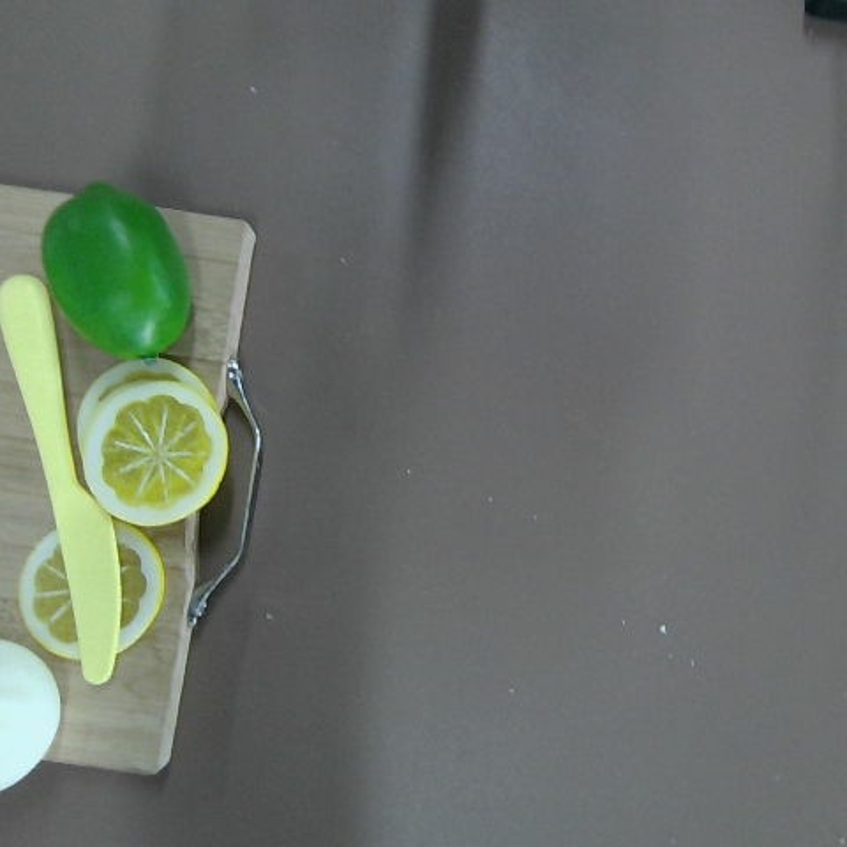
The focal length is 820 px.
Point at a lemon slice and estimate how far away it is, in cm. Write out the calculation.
Pixel: (156, 442)
Endpoints: (83, 453), (226, 453)
Span in pixels = 226 - 83 = 143 px
Actual span ≈ 5.8 cm
Distance from the camera = focal length * actual span / span in pixels = 820 * 5.8 / 143 = 33.3 cm
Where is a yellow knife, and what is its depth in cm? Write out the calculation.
Pixel: (85, 528)
Endpoints: (21, 276), (113, 666)
Span in pixels = sqrt((113 - 21)^2 + (666 - 276)^2) = 401 px
Actual span ≈ 17.0 cm
Distance from the camera = focal length * actual span / span in pixels = 820 * 17.0 / 401 = 34.8 cm
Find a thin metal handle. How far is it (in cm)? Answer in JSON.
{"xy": [200, 600], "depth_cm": 35.1}
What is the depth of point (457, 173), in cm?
38.7
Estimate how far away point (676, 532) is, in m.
0.377
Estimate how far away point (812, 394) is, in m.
0.386
